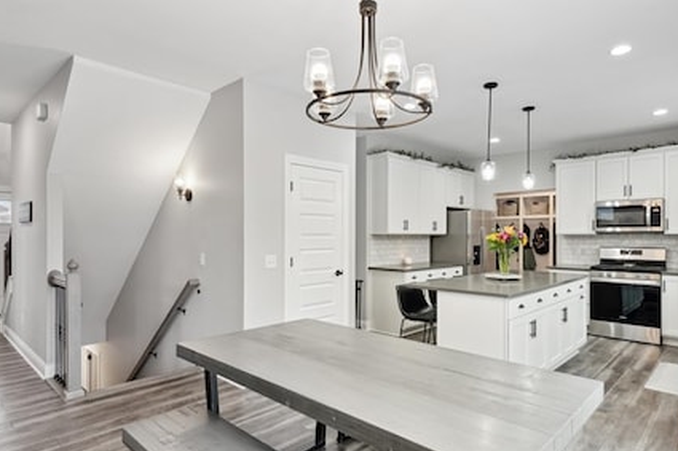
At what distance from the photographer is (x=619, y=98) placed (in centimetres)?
431

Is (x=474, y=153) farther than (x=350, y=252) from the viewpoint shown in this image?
Yes

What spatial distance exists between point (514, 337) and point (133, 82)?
4.00m

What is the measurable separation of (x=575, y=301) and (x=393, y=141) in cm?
335

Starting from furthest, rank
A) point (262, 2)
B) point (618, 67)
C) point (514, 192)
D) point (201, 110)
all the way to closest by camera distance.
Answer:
point (514, 192), point (201, 110), point (618, 67), point (262, 2)

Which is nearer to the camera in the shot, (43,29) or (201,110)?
(43,29)

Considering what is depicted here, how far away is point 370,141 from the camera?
6.24 m

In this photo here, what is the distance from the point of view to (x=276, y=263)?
418 centimetres

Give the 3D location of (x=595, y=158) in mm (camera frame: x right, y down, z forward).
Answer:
(3635, -937, 5826)

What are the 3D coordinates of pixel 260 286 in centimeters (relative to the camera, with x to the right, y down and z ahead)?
(-72, 57, 403)

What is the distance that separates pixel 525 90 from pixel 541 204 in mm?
3109

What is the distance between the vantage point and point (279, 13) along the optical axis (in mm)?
2799

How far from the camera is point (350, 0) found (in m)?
2.62

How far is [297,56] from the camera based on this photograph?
3443 millimetres

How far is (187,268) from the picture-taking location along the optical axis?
474 cm

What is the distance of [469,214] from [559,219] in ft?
4.26

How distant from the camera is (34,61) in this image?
12.1ft

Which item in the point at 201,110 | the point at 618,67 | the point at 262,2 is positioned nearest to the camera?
the point at 262,2

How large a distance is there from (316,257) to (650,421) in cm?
316

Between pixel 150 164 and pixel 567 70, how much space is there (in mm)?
4254

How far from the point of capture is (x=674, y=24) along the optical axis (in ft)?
9.12

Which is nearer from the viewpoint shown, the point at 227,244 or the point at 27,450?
the point at 27,450

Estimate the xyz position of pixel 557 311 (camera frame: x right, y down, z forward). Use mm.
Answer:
(2217, 875, 4162)
